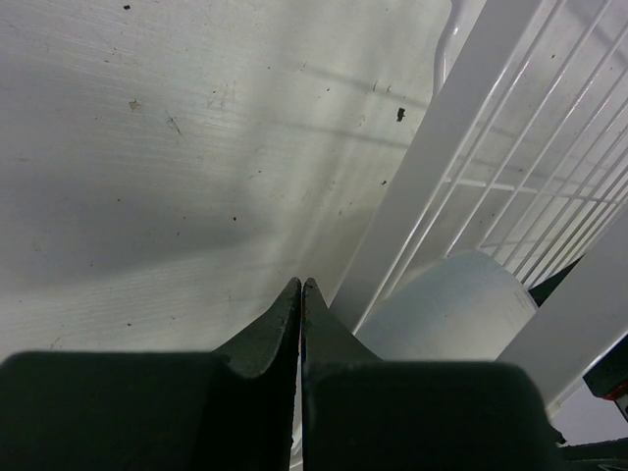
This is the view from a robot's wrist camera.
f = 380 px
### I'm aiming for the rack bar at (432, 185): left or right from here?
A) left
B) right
B

